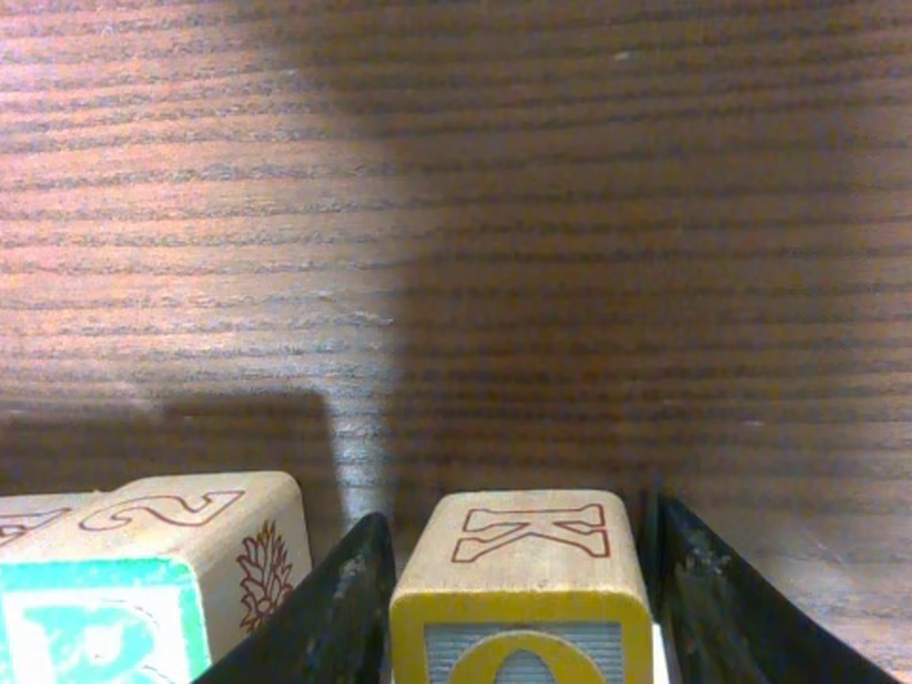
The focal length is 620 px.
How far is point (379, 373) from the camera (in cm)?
9.8
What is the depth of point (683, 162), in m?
0.091
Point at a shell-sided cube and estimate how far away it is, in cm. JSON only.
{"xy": [521, 608], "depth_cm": 7.0}
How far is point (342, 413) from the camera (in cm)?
10.0
